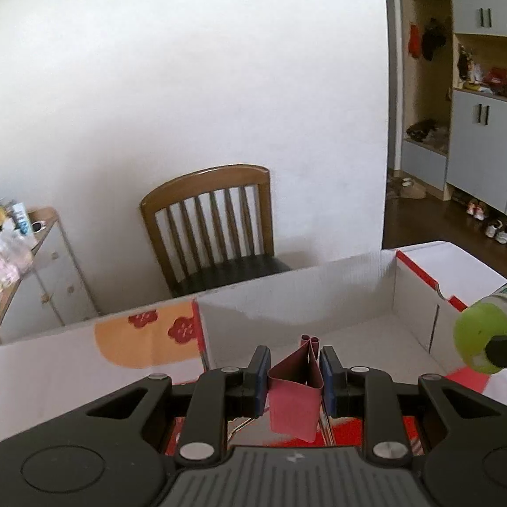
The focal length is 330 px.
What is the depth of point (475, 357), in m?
0.166
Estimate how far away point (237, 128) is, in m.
1.017
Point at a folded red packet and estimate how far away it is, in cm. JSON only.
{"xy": [296, 391], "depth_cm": 12.3}
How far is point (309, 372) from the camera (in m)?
0.148
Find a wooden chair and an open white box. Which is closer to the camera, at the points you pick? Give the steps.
Wooden chair: pixel (214, 228), depth ≈ 117.1 cm
Open white box: pixel (298, 299), depth ≈ 42.5 cm
Compare the depths: 42.5 < 117.1
Closer: open white box
